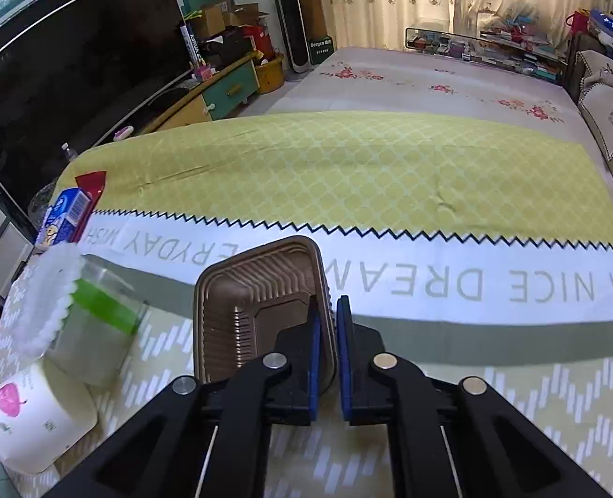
The estimated depth of pixel (463, 311) from the camera is 13.0 cm.
Of pixel (439, 163) and pixel (295, 144), the one in front from the camera's view is pixel (439, 163).
Seen from the camera, pixel (199, 68) lies at a depth of 145.2 cm.
Measured from the camera, pixel (122, 371) is 14.8 cm away.
From the viewpoint of this photo, pixel (362, 29) is 193.4 cm away.
A string stretched from pixel (439, 163) to pixel (295, 144) would measure 10.7 cm.
The segment joining pixel (362, 29) and pixel (122, 371) has a length of 273.2 cm.
